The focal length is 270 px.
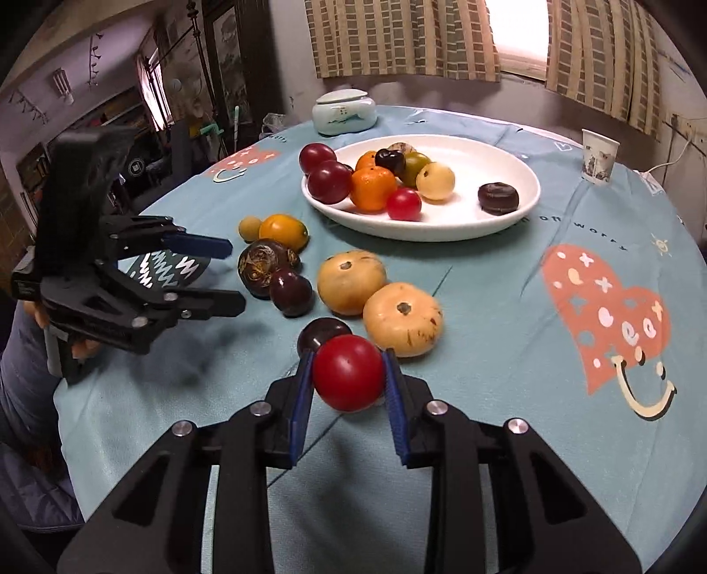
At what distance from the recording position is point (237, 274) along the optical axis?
22.5 cm

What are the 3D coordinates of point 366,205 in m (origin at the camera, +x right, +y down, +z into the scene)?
(0.015, -0.077, 0.241)

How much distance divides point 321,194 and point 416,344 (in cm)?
15.0

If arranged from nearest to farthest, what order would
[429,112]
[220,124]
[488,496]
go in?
[488,496]
[429,112]
[220,124]

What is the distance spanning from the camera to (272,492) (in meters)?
0.105

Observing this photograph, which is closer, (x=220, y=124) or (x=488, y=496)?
(x=488, y=496)

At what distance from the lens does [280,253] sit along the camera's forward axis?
7.70 inches

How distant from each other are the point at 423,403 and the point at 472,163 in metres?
0.325

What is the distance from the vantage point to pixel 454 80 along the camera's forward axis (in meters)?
0.803

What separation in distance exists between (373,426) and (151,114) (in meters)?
4.565

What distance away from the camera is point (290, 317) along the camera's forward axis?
185mm

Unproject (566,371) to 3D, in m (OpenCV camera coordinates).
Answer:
(0.134, 0.052, 0.123)

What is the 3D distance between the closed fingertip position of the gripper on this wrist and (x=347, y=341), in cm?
2.5

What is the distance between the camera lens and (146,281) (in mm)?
239

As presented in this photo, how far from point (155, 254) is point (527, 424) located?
1.234 ft

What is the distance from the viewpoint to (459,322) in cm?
16.2

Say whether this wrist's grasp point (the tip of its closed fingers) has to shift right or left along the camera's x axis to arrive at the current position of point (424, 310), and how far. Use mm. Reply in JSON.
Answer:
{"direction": "right", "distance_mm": 39}

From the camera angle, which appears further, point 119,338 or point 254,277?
point 254,277

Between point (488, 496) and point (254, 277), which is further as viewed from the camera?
point (254, 277)

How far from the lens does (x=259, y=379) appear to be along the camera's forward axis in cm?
15.3

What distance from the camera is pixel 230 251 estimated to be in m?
0.215

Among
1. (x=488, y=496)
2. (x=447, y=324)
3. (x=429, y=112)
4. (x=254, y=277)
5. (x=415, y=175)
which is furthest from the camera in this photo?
(x=429, y=112)

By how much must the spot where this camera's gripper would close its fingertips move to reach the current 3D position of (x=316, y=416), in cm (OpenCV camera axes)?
(-2.0, 3.3, 0.6)

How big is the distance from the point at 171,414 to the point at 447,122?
0.649m

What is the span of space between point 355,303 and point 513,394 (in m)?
0.109

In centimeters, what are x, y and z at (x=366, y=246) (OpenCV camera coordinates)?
(1.3, -3.5, 22.4)

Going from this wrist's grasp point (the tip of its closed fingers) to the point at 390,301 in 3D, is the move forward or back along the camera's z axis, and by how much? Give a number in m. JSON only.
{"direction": "forward", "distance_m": 0.021}
